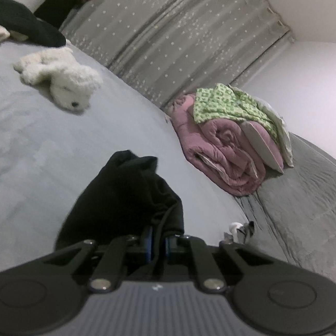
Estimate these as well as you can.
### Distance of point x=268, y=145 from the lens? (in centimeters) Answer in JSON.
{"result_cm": 93.2}

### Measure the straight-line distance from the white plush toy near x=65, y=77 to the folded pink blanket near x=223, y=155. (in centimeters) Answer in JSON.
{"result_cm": 80.0}

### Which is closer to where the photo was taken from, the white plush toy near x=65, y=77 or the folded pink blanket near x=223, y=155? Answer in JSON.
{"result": "white plush toy"}

